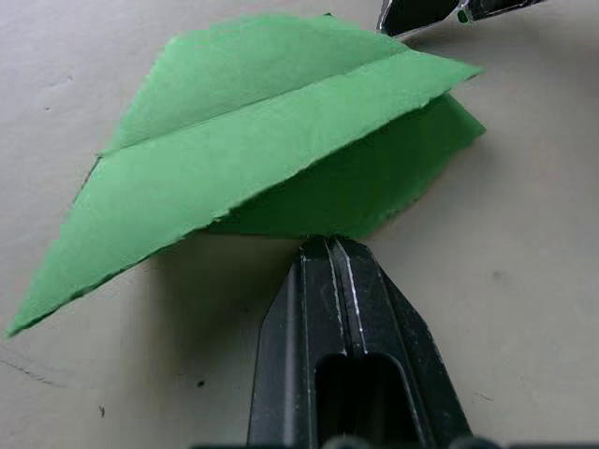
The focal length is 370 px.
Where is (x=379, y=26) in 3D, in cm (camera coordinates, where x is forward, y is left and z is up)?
(16.1, -3.5, 8.5)

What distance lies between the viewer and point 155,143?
0.10m

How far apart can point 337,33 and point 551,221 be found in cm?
9.9

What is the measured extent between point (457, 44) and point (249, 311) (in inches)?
5.86

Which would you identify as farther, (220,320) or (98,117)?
(98,117)

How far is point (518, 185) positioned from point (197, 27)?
0.14 metres

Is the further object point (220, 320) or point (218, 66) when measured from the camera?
point (218, 66)

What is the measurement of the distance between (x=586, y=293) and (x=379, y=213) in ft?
0.22

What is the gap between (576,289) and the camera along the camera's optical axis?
109mm

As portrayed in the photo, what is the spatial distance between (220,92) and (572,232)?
12.0cm

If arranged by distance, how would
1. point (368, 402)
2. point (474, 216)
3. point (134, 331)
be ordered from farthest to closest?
point (474, 216) → point (134, 331) → point (368, 402)

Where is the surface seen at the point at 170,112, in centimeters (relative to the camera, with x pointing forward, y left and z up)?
(10.3, 3.6, 3.1)

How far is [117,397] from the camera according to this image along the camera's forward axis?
0.08 meters

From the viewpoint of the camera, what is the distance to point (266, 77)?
0.382ft

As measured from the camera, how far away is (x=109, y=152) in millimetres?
110

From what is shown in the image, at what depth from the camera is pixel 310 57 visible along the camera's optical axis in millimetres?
128

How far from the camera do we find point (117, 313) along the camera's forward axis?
9.1 cm

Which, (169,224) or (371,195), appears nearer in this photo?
(169,224)

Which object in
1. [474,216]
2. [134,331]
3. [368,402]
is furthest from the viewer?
[474,216]

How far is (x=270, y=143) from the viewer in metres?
0.09

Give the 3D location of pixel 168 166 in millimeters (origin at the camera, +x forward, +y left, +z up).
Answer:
(88, 31, 13)

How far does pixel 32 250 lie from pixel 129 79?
0.07m

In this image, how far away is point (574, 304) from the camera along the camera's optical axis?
107 mm
